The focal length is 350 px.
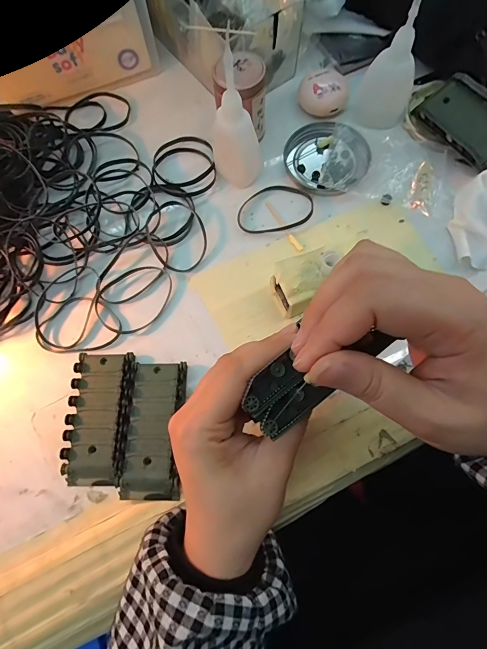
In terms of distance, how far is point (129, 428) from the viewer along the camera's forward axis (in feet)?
0.844

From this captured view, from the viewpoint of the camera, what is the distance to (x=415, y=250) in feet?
1.016

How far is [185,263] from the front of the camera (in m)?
0.310

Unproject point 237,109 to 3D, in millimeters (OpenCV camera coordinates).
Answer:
(-4, -167, 274)

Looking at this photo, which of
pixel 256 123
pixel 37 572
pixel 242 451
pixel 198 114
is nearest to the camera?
pixel 242 451

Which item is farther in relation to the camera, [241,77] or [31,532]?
[241,77]

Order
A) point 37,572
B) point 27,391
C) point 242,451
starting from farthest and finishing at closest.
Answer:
point 27,391
point 37,572
point 242,451

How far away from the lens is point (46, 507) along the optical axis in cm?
26.0

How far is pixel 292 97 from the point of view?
0.365m

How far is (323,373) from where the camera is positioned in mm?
142

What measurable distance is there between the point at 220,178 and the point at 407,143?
180 millimetres

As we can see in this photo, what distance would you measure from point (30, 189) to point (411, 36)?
1.143ft

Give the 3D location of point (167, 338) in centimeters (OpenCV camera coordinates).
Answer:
(-6.4, 1.2, 29.7)

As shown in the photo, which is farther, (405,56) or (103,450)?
(405,56)

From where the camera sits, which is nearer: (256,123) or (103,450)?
(103,450)

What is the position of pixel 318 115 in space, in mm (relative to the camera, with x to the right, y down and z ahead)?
(74, -206, 347)

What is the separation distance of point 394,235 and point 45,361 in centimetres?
31.8

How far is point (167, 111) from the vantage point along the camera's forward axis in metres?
0.371

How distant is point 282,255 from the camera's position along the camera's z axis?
0.310 meters

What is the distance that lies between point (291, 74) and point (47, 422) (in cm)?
40.9

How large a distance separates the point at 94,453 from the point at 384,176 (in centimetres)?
33.4

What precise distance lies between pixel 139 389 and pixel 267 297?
126 millimetres

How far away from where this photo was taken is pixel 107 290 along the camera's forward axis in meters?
0.307
